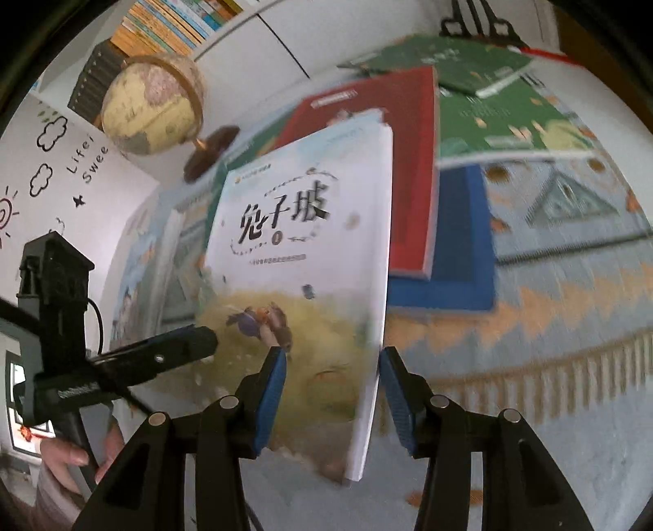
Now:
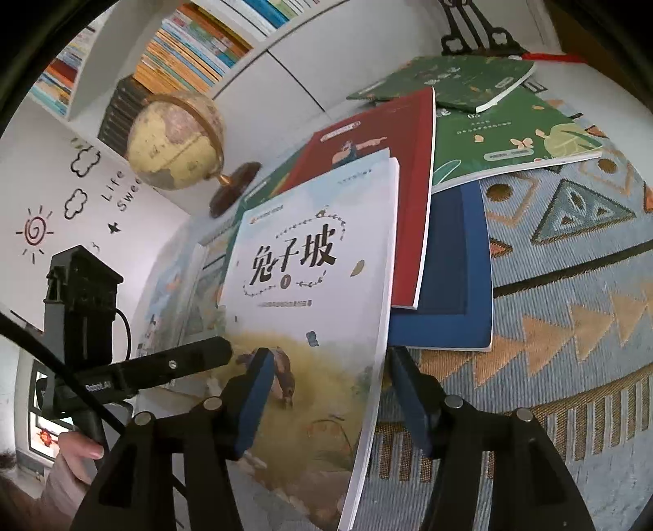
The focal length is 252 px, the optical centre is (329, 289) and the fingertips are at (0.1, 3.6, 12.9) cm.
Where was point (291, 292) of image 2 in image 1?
[283, 247]
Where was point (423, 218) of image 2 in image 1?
[429, 190]
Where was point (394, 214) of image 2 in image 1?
[388, 174]
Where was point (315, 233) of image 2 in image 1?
[306, 189]
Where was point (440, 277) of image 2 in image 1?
[445, 246]
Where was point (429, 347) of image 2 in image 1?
[436, 309]
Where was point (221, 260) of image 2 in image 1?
[201, 225]
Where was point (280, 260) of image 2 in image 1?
[270, 217]
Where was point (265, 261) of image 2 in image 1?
[253, 219]
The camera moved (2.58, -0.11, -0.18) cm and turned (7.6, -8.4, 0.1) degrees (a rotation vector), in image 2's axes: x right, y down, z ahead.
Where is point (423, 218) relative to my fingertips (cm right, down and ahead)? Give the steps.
Match in image 1: (429, 190)
Lens distortion: too large to triangulate
Depth ≈ 12.4 cm
Right of the camera ≈ 5.0 cm
Down from the camera ≈ -3.8 cm
From the fingertips = (right, down, depth) − fingertips = (5.0, -3.8, 12.4) − (0.1, 3.6, 12.9) = (4.9, -7.4, -0.5) cm
If I closed now, would that point be between the fingertips? no
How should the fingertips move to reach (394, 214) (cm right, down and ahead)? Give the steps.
Match in image 1: (388, 174)
Lens distortion: too large to triangulate
Depth ≈ 13.5 cm
Right of the camera ≈ 3.6 cm
Down from the camera ≈ -4.3 cm
From the fingertips = (right, down, depth) − fingertips = (3.6, -4.3, 13.5) − (0.1, 3.6, 12.9) = (3.5, -7.9, 0.6) cm
If I closed now, would that point be between the fingertips? no
